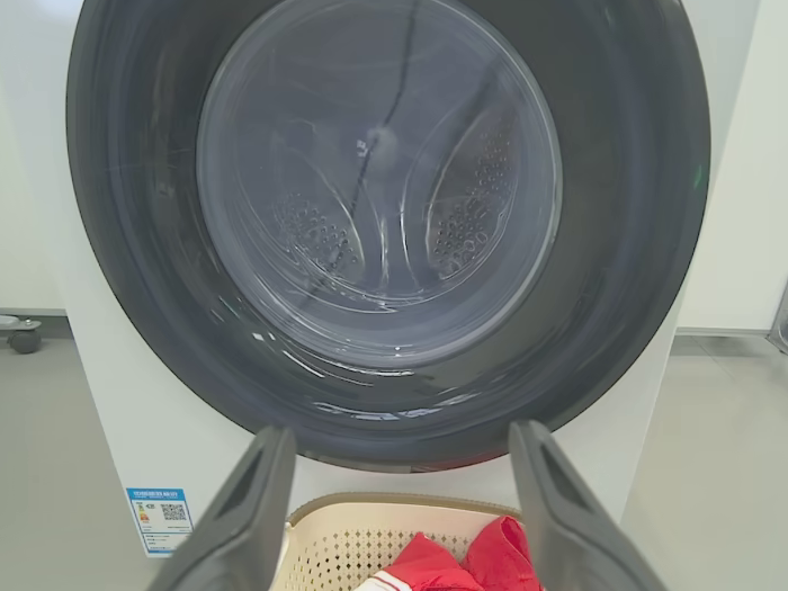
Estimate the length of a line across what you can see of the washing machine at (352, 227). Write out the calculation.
Real size ≈ 52.5 cm
Edges: (51, 252), (704, 199)
Size in pixels = √((704 - 51)² + (252 - 199)²) = 655 px
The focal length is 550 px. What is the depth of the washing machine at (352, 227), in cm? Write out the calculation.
Depth = focal length · real size / size in pixels = 550 · 52.5 / 655 = 44.1 cm
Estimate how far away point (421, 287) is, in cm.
52.0
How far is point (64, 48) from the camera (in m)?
0.399
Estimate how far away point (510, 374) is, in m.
0.489
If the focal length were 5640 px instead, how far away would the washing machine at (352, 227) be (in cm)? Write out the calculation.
Depth = focal length · real size / size in pixels = 5640 · 52.5 / 655 = 452.1 cm
